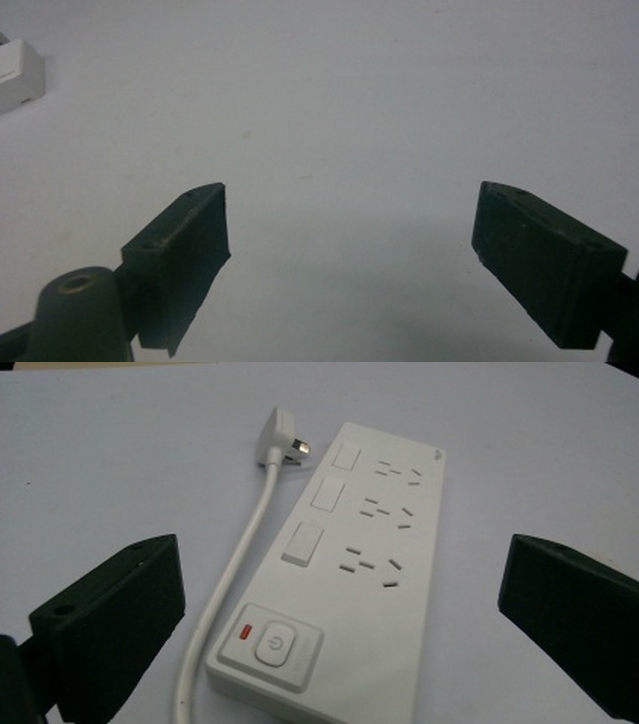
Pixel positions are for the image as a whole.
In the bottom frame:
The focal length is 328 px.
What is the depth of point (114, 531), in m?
0.20
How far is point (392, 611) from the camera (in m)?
0.16
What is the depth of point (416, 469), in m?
0.23
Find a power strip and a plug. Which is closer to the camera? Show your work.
Power strip: at (355, 581), depth: about 16.4 cm
Plug: at (282, 436), depth: about 23.0 cm
Compare the depths: 16.4 < 23.0
Answer: power strip
